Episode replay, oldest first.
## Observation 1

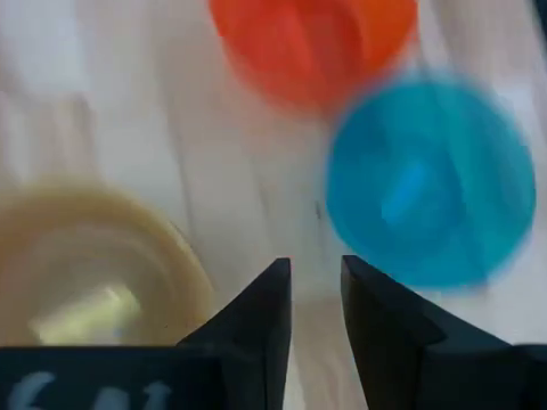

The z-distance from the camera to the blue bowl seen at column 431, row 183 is 243 mm.
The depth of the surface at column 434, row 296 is 230 mm.
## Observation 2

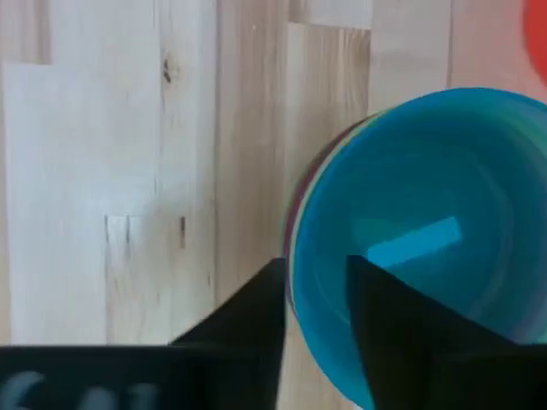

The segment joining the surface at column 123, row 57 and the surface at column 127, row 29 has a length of 13 mm.
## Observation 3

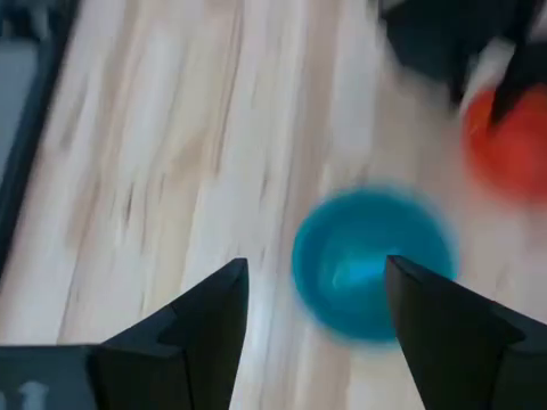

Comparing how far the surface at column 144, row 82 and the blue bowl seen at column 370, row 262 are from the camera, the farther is the surface at column 144, row 82.
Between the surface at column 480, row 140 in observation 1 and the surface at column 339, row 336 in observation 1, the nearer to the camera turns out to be the surface at column 339, row 336 in observation 1.
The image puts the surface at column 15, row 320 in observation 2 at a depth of 177 mm.
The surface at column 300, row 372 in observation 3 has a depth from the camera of 327 mm.
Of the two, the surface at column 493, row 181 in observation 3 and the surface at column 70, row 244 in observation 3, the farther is the surface at column 70, row 244 in observation 3.
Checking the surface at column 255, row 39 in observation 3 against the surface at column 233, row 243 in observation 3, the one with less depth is the surface at column 233, row 243 in observation 3.
